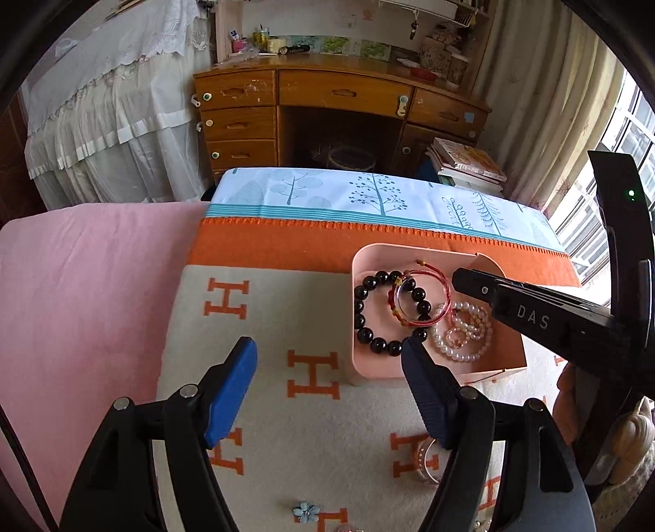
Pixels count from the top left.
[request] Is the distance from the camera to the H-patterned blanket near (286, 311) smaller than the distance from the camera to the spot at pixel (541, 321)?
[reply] nope
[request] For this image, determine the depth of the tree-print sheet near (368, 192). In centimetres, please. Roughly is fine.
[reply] Approximately 35 centimetres.
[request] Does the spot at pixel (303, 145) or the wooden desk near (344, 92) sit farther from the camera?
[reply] The spot at pixel (303, 145), by depth.
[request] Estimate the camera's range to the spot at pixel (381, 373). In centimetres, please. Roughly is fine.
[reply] It's 21 centimetres away.
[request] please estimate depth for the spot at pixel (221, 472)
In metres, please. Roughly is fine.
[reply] The spot at pixel (221, 472) sits about 0.15 metres away.
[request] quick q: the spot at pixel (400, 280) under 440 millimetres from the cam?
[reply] yep
